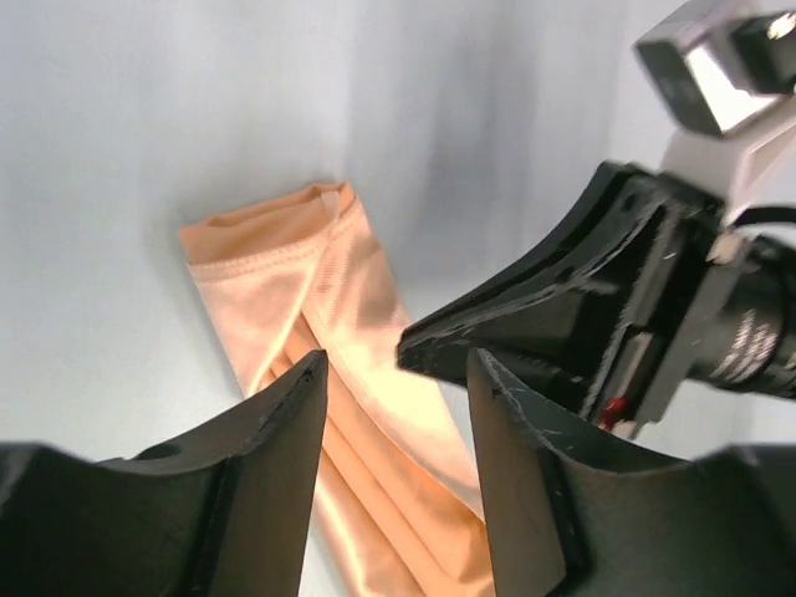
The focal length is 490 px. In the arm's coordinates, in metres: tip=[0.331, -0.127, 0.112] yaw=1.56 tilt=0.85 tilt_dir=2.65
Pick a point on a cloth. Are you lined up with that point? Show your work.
Cloth: pixel (291, 273)
Spot straight below the gripper: (307, 320)
Offset right in the picture ≈ -0.009 m
Offset up in the picture ≈ 0.023 m
Picture right, in the arm's axes = (cos(yaw), sin(yaw)) = (cos(1.56), sin(1.56)) = (0.011, 1.000)
Picture up, in the arm's axes = (-sin(yaw), cos(yaw)) = (-1.000, 0.011)
Move = offset right × picture right + offset up × picture up = -0.009 × (0.011, 1.000) + 0.023 × (-1.000, 0.011) = (-0.023, -0.009) m
Target = tip + move = (0.331, -0.127) + (-0.023, -0.009) = (0.308, -0.136) m
Distance to move = √((-0.023)² + (-0.009)²) = 0.025 m
Lined up (within 0.02 m)? 0.025 ≥ 0.02, so no
